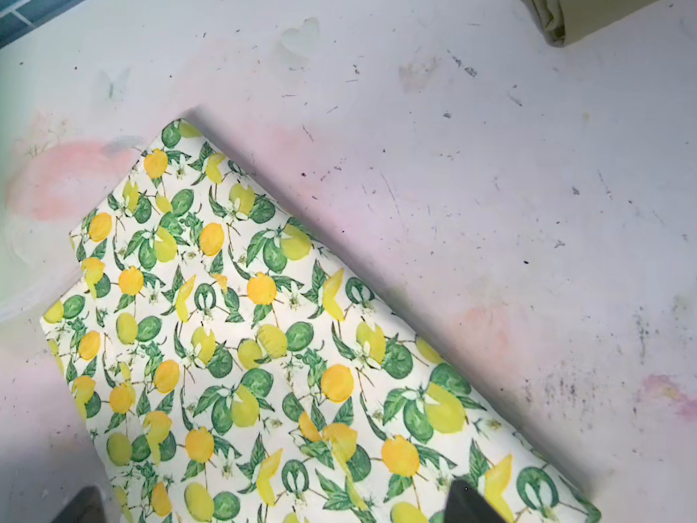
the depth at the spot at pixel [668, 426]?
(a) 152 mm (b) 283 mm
b
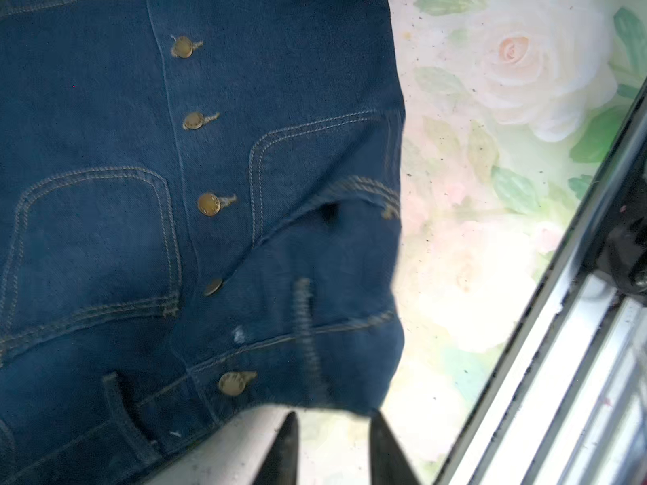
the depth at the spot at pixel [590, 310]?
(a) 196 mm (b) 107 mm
a
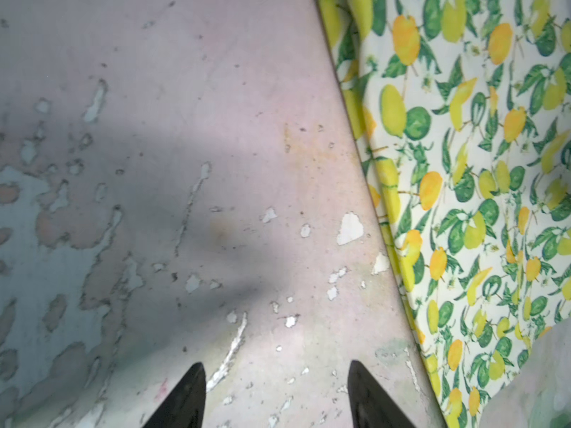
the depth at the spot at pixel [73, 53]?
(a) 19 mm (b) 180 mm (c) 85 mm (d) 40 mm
c
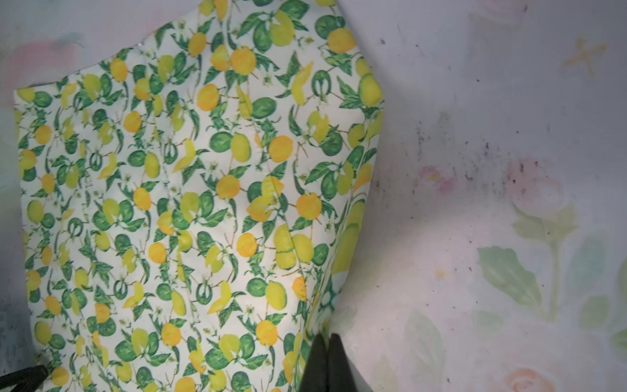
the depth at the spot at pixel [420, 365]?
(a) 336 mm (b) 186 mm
b
